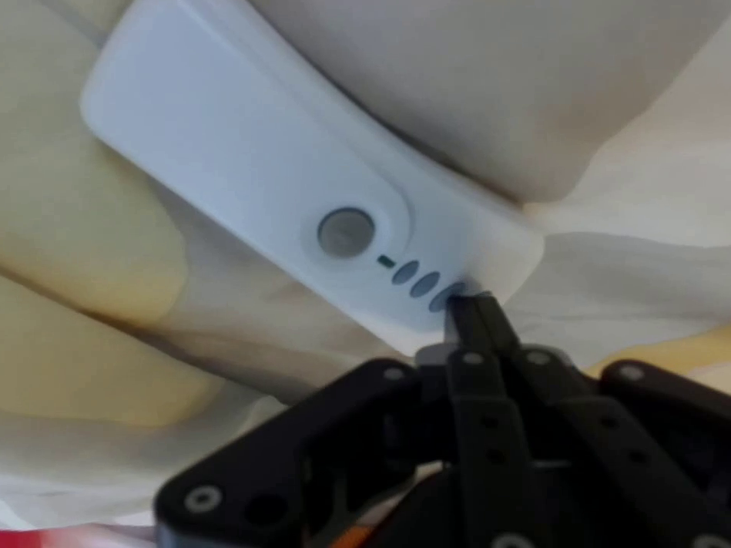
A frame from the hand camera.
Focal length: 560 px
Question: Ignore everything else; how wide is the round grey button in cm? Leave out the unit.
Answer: 1.5

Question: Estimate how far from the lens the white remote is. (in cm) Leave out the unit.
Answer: 13.2

